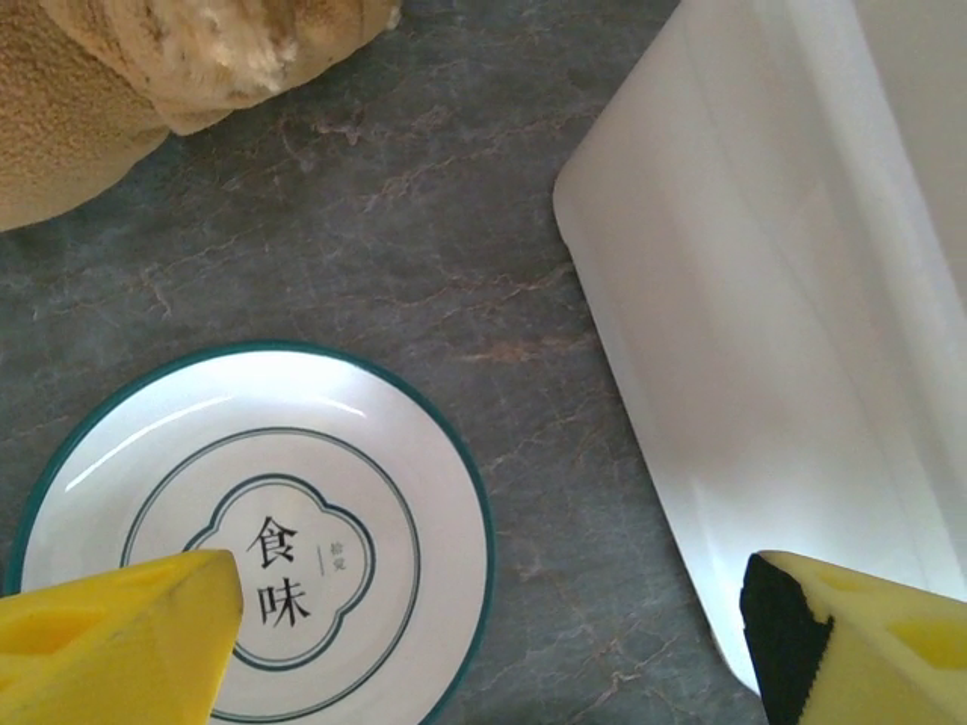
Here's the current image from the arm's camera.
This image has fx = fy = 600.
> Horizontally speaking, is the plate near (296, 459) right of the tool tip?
no
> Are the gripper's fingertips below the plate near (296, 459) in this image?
yes
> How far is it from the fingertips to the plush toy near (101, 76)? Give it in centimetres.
18.7 cm
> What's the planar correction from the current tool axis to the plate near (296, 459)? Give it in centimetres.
7.8 cm left, 7.2 cm down
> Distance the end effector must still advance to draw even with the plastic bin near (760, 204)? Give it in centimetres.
9.9 cm
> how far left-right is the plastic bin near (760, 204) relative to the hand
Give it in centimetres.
7.6 cm right
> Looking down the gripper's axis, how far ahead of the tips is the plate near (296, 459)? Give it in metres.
0.135 m
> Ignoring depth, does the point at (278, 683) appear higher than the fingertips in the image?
no
